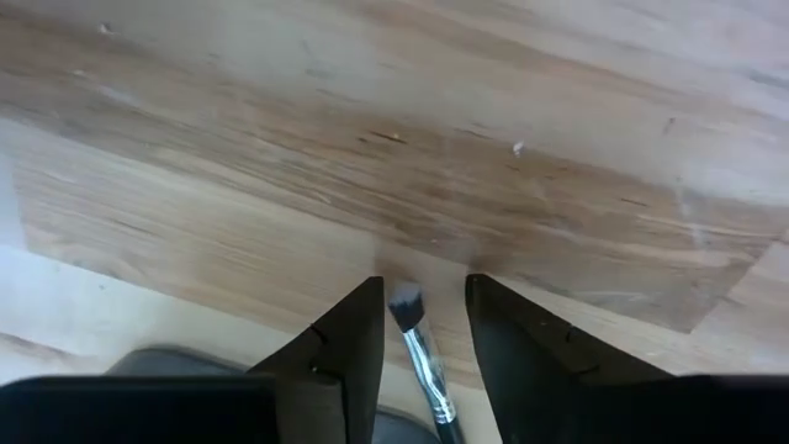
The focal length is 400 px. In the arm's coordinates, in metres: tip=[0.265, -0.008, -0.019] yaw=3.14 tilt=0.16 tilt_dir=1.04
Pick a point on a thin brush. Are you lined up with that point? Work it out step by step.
Thin brush: at (417, 345)
Spot straight below the gripper: (433, 295)
Offset right in the image ≈ -0.004 m
Offset up in the image ≈ -0.015 m
Image right, in the arm's axes = (cos(yaw), sin(yaw)) = (cos(3.14), sin(3.14)) = (-1.000, 0.002)
Image up, in the arm's axes = (-sin(yaw), cos(yaw)) = (-0.002, -1.000)
Move = offset right * image right + offset up * image up = -0.004 * (-1.000, 0.002) + (-0.015) * (-0.002, -1.000) = (0.004, 0.015) m
Goal = tip + move = (0.265, -0.008) + (0.004, 0.015) = (0.269, 0.007) m
Length of the move = sqrt(0.004^2 + 0.015^2) = 0.016 m
Lined up (within 0.02 m)? 0.016 < 0.02, so yes
